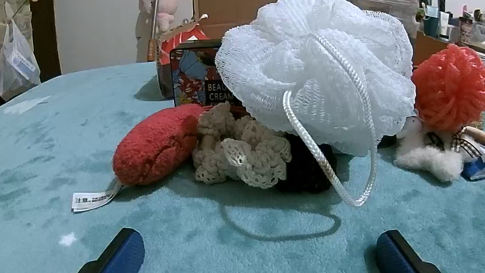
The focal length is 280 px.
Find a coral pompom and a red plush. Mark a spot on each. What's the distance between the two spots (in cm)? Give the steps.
Coral pompom: pixel (451, 80), depth ≈ 13.7 cm
Red plush: pixel (155, 148), depth ≈ 13.0 cm
Gap across the image ≈ 17.2 cm
Depth gap = 13.7 − 13.0 = 0.7 cm
Total distance = √(gap across the image² + depth gap²) = √(17.2² + 0.7²) = 17.2 cm
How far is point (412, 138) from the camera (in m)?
0.170
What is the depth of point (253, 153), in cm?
13.1
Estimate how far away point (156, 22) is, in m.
1.101
